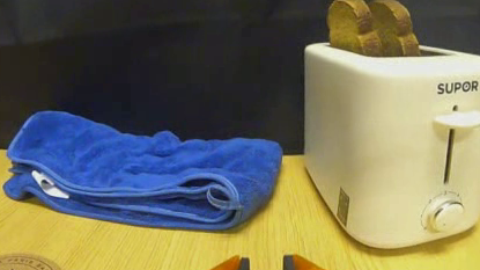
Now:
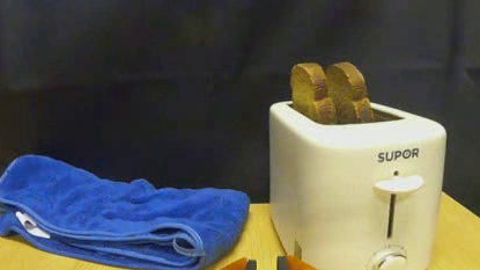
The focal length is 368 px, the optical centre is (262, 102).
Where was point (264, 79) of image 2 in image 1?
[294, 23]
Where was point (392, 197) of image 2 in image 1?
[451, 135]
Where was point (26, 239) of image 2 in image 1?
[42, 200]
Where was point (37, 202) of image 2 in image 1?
[55, 159]
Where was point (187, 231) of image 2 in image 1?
[222, 181]
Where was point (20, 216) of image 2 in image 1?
[36, 175]
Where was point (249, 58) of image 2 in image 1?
[279, 0]
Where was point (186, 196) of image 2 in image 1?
[215, 147]
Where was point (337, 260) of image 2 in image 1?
[388, 210]
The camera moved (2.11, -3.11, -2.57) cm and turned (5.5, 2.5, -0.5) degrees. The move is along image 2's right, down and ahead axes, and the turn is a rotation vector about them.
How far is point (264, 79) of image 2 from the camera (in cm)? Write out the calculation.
Same point in image 1: (294, 23)
Lens distortion: too large to triangulate
Estimated depth ≈ 48.0 cm
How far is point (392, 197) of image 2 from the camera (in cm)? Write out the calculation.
Same point in image 1: (451, 135)
Lens distortion: too large to triangulate
Estimated depth ≈ 25.6 cm
